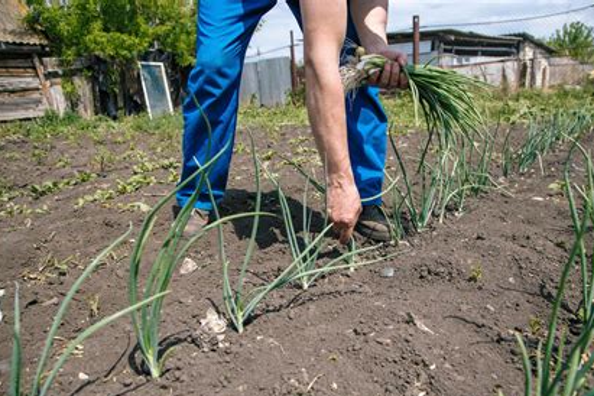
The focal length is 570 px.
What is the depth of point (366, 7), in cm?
125.4
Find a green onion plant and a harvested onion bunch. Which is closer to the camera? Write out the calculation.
Green onion plant: pixel (164, 268), depth ≈ 91.3 cm
Harvested onion bunch: pixel (425, 91), depth ≈ 120.5 cm
Compare the depths: 91.3 < 120.5
Answer: green onion plant
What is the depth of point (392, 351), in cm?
95.4
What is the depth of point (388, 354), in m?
0.95
